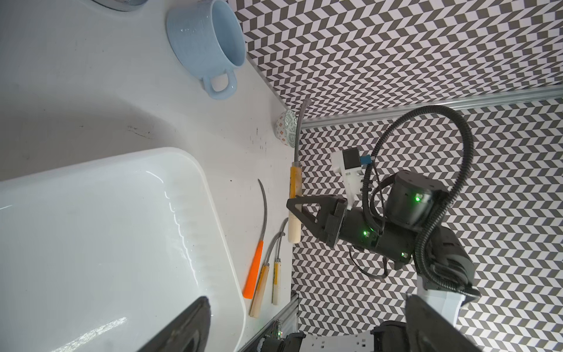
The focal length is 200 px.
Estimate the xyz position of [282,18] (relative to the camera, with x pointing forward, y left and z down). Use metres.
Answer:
(0.446, 0.034, -0.359)

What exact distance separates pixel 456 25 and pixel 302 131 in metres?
0.570

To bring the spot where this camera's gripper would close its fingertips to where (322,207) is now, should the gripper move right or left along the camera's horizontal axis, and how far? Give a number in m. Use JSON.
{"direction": "right", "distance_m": 0.040}

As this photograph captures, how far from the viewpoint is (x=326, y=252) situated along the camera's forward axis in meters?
0.830

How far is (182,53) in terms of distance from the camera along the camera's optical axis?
0.313 metres

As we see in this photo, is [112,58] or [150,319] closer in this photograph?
[112,58]

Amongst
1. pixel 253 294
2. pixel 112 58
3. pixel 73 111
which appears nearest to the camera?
pixel 73 111

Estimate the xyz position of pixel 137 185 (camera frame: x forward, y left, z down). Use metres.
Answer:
(0.275, 0.224, -0.003)

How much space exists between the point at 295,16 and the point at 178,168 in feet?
1.339

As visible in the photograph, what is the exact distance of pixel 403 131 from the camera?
2.527 ft

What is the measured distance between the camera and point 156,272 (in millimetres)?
301

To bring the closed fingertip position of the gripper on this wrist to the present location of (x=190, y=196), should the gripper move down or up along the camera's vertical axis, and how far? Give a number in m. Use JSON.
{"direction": "up", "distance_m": 0.037}

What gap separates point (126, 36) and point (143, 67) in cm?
3.5

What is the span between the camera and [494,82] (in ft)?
2.122

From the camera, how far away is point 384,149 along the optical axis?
2.583 feet

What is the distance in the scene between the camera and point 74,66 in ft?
0.723

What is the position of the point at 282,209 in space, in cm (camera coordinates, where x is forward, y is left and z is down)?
(76.6, 5.9, 7.8)

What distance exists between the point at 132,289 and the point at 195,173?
0.170 metres

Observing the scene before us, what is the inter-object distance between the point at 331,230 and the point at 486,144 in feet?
2.435

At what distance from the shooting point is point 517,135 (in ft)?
2.161

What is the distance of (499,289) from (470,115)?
1.819ft

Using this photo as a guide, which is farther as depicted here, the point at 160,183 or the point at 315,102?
the point at 315,102

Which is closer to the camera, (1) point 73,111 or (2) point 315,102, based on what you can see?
(1) point 73,111

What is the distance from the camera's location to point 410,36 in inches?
19.23

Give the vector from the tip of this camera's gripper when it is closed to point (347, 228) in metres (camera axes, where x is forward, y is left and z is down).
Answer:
(0.212, -0.076, 0.008)

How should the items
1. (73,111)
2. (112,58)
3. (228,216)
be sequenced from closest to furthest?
(73,111) → (112,58) → (228,216)

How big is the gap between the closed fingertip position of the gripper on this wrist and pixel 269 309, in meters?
0.649
